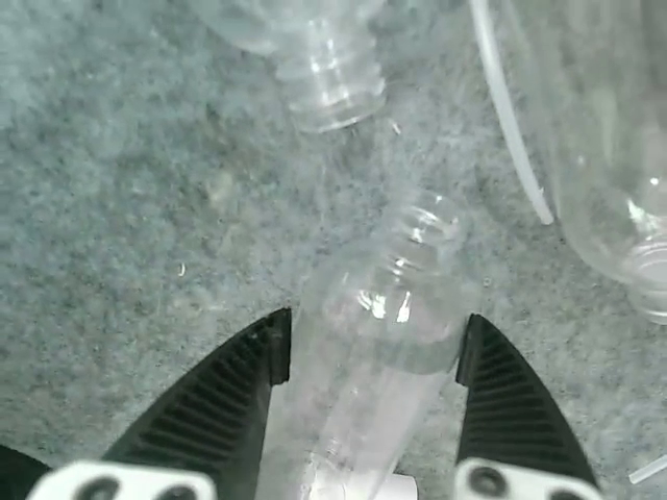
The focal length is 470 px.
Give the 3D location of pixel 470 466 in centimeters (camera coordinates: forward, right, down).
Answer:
(8.1, 2.2, 3.7)

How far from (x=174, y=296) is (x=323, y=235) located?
50 millimetres

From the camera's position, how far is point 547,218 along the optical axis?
13.4 centimetres

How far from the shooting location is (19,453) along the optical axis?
6.92 inches

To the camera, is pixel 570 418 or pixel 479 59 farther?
pixel 570 418

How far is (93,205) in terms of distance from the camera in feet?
0.434

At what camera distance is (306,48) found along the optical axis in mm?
113

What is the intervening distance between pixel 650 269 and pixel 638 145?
0.133 feet

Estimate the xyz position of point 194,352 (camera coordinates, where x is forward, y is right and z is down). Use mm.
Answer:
(154, -49, 33)

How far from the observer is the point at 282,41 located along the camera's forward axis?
113mm

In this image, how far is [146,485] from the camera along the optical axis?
72 mm

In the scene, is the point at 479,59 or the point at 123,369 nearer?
the point at 479,59

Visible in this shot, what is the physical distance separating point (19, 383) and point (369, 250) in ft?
0.421

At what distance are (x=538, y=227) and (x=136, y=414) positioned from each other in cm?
14.7

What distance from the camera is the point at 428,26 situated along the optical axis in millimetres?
113

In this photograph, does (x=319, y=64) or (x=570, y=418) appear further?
(x=570, y=418)

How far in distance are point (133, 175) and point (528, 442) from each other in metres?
0.115

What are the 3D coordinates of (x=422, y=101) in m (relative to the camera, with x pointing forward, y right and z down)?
(0.120, 0.020, -0.038)

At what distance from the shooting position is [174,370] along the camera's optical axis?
0.157 metres

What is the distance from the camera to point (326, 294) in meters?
0.138

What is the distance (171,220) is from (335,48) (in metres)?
0.065
